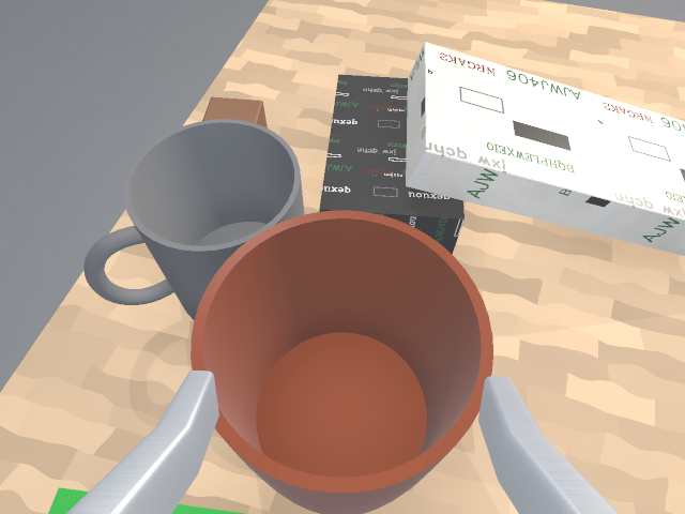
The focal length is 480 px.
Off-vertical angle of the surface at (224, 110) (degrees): 90
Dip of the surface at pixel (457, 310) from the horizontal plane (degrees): 90
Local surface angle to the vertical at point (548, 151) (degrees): 75
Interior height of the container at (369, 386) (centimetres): 11.6
